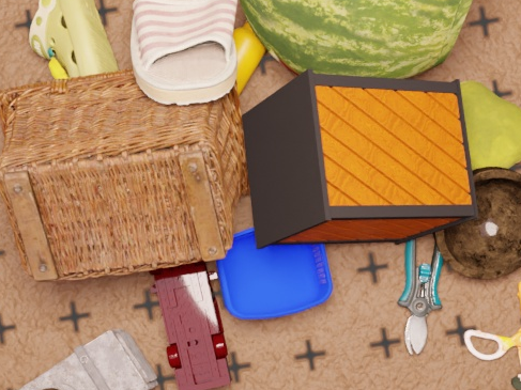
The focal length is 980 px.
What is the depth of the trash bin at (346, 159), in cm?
97.5
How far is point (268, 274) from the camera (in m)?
1.015
